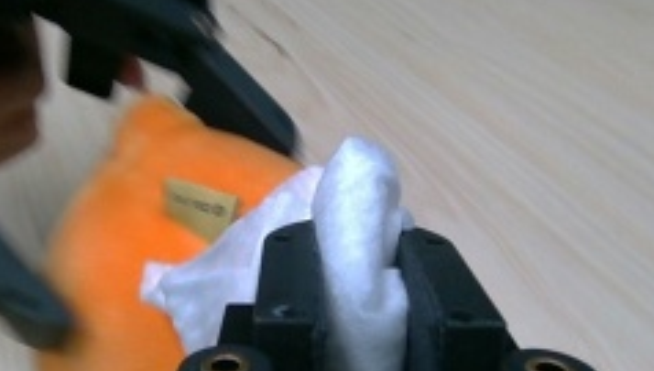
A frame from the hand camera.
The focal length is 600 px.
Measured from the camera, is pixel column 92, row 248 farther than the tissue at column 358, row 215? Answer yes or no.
yes

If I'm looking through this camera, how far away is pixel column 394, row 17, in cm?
The range from the camera to pixel column 394, row 17 is 43.0 cm.

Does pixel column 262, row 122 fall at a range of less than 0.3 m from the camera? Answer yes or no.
yes

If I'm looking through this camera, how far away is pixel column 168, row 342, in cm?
The distance from the camera to pixel column 168, row 342 is 10.5 cm.

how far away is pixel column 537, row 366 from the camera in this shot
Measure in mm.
Pixel column 537, row 366 lies at roughly 68 mm from the camera.

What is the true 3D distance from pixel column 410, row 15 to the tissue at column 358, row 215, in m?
The real-world distance between pixel column 410, row 15 and the tissue at column 358, row 215 is approximately 0.363 m.

